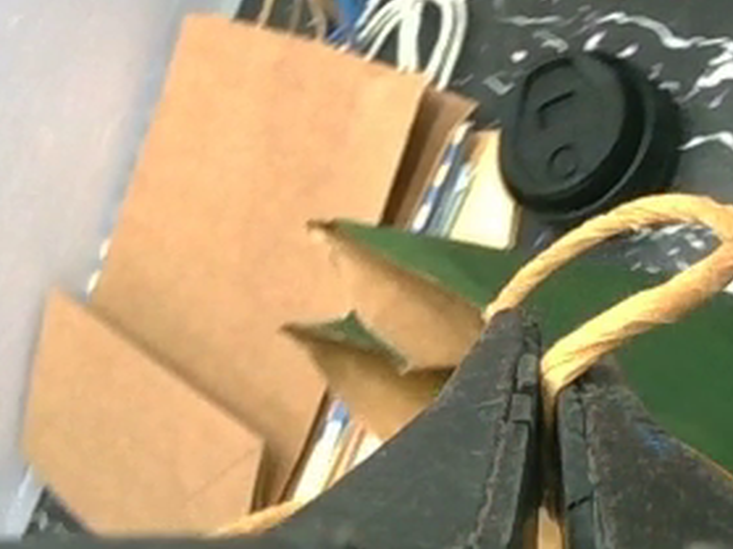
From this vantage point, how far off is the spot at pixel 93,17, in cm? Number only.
74.5
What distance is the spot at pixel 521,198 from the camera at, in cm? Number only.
53.4
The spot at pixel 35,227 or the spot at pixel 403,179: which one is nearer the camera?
spot at pixel 403,179
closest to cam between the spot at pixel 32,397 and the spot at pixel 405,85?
spot at pixel 405,85
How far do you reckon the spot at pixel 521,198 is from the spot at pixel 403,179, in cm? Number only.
7.7
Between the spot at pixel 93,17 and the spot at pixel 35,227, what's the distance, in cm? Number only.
13.7
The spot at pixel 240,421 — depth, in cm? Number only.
58.6
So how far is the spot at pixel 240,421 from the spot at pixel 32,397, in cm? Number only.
23.6
